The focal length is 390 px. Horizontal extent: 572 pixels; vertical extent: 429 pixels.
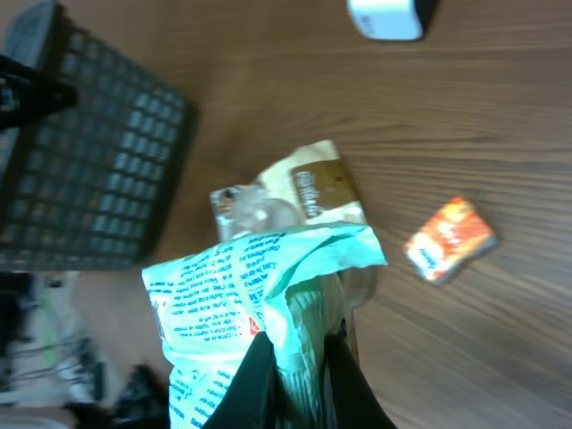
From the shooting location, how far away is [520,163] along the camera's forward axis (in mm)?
352

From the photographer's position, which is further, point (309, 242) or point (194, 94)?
point (194, 94)

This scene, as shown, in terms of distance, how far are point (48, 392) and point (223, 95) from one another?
286.6 cm

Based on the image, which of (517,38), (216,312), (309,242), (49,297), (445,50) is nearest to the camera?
(309,242)

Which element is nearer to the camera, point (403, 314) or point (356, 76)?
point (403, 314)

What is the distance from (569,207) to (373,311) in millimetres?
212

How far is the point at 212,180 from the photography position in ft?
2.221

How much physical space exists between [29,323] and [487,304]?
371.3 cm

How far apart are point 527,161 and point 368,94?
8.50 inches

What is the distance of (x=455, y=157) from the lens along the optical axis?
39.7 centimetres

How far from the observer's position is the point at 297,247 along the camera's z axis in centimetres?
9.3

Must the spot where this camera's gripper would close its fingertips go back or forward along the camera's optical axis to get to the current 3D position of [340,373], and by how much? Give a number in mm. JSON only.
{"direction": "back", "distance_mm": 23}

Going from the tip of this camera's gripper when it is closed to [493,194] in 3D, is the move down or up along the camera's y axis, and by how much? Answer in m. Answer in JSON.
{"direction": "up", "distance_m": 0.054}

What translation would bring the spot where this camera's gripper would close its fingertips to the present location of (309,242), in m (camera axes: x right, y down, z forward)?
(-0.001, -0.028, -0.002)

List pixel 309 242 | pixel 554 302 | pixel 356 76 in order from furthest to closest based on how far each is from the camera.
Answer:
pixel 356 76
pixel 554 302
pixel 309 242

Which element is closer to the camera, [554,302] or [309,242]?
[309,242]

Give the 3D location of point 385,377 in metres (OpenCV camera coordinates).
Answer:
(0.103, 0.168, 0.391)

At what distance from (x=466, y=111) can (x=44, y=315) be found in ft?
11.368

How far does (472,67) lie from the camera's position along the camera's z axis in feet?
1.336

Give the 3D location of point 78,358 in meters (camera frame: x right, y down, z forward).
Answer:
(-1.323, 0.919, 2.553)

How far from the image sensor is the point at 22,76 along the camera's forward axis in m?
0.345

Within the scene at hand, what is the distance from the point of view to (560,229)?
31.9cm

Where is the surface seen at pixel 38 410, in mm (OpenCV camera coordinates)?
(-279, 223, 456)

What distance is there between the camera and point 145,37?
1032 mm

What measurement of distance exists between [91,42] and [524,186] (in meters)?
0.599

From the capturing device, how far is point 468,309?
0.354 metres

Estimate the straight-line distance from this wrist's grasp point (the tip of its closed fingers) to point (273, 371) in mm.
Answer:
20
